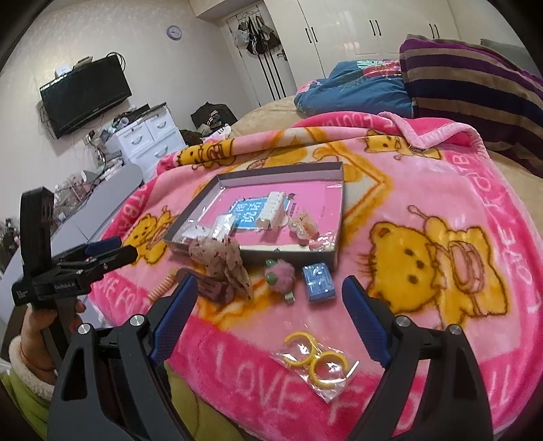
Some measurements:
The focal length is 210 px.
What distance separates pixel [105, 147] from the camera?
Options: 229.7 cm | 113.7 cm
113.7 cm
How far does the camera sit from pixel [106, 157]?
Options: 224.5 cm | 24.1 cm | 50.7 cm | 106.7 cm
106.7 cm
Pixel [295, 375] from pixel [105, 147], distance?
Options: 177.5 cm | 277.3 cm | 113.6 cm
177.5 cm
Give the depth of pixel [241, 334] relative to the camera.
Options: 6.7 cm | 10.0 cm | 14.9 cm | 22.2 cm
22.2 cm
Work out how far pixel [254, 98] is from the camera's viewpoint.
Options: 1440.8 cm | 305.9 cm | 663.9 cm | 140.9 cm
305.9 cm
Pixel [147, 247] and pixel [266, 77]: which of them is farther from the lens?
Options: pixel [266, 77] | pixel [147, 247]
pixel [266, 77]
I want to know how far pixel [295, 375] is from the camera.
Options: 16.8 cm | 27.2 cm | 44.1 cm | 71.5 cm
16.8 cm
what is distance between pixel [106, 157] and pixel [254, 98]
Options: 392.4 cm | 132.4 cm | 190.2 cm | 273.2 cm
273.2 cm
